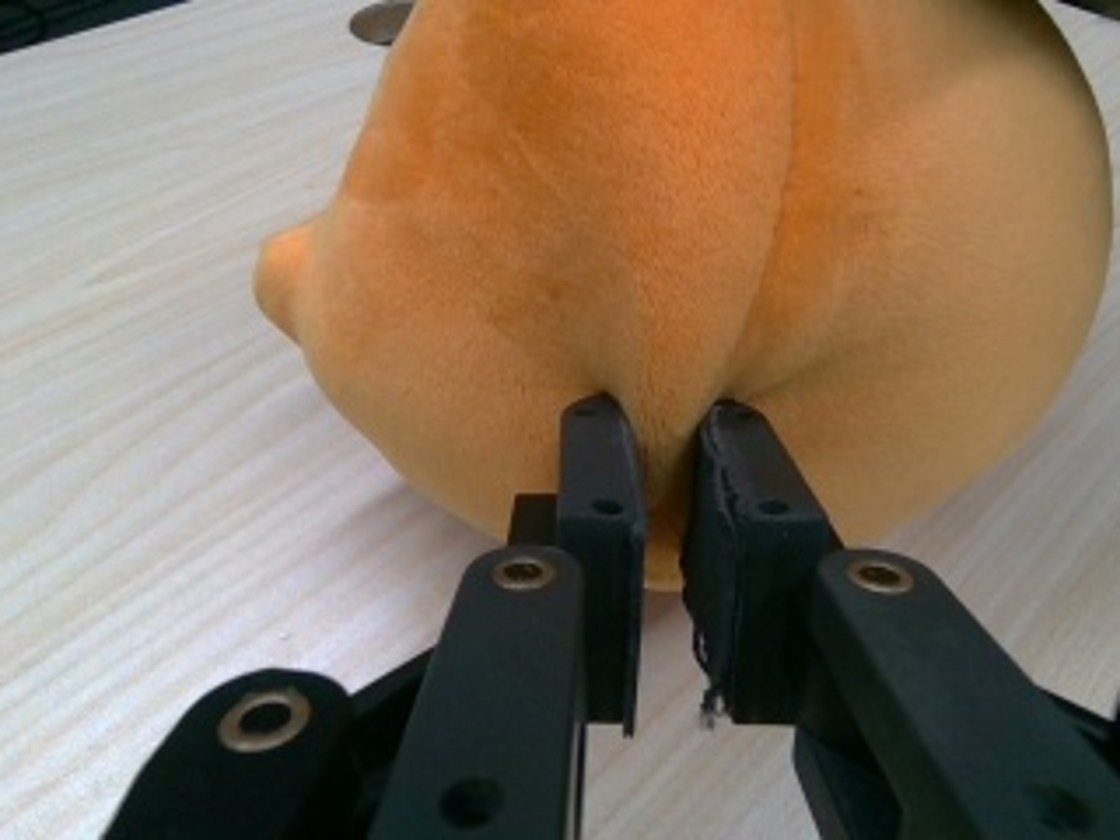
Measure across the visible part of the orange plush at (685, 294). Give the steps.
Actual size ≈ 16.7 cm
Opposite edges: (260, 294), (1097, 294)
Size in pixels = 1097 - 260 = 837 px
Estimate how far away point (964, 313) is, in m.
0.12
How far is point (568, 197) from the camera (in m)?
0.11
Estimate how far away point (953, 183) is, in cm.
11.8
